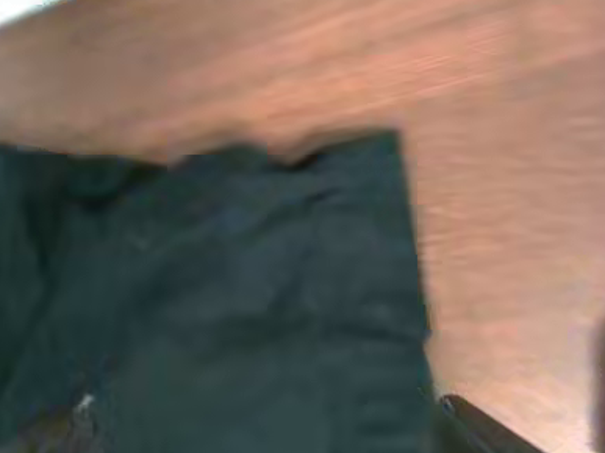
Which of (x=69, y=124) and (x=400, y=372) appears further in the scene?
(x=69, y=124)

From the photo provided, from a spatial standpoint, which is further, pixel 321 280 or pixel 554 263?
pixel 321 280

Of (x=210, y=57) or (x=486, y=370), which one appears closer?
(x=486, y=370)

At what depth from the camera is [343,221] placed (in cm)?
30.6

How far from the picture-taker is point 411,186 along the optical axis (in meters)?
0.297

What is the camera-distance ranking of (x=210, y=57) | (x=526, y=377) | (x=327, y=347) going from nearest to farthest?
1. (x=526, y=377)
2. (x=327, y=347)
3. (x=210, y=57)

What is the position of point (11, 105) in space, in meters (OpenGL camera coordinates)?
(-0.228, 0.095, -0.381)

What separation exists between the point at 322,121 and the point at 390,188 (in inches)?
2.31

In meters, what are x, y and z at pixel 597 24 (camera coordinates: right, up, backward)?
(0.155, 0.107, -0.279)

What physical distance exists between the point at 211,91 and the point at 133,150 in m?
0.070

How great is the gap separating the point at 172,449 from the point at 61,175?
0.209 metres

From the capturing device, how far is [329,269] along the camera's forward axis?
0.306 meters

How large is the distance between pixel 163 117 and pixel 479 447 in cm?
31.3

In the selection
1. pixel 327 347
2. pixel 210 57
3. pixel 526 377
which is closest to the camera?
pixel 526 377

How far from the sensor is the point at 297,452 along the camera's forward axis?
30.2 centimetres

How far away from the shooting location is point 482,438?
76mm

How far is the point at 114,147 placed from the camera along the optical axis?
1.155 feet

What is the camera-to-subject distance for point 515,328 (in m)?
0.277

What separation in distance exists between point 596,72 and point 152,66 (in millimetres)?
270

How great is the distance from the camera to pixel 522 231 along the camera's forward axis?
0.920ft

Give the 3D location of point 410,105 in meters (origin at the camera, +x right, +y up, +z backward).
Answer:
(0.062, 0.070, -0.301)

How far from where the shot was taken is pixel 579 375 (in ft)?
0.879

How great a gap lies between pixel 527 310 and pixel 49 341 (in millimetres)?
316
